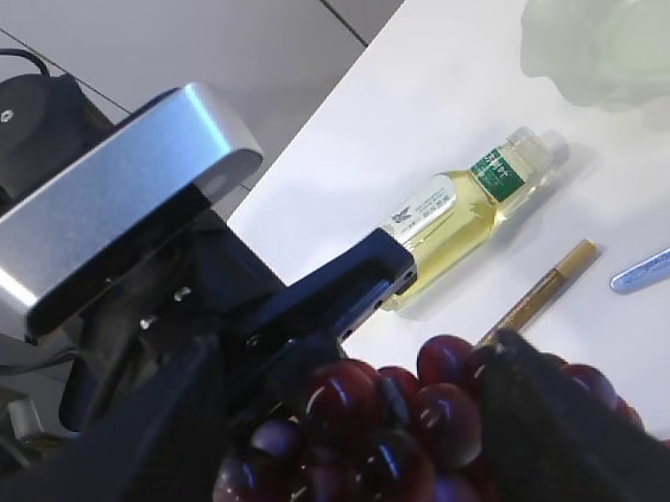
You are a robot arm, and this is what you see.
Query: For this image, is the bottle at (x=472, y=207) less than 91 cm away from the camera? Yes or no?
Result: Yes.
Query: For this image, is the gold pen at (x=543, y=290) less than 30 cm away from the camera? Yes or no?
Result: No.
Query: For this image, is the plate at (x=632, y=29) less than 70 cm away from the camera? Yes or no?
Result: Yes.
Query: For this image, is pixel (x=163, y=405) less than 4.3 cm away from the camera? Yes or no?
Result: No.
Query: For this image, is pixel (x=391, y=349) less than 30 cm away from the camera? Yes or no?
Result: No.
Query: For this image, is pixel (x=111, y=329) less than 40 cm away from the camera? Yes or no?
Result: Yes.
